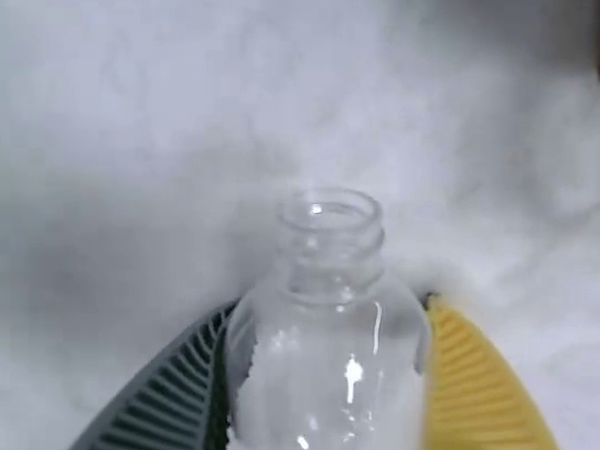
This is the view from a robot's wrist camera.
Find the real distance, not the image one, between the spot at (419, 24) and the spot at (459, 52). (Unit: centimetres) 1.0 cm
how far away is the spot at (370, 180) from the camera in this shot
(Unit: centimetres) 10.7 cm
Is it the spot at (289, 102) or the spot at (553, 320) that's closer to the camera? The spot at (289, 102)
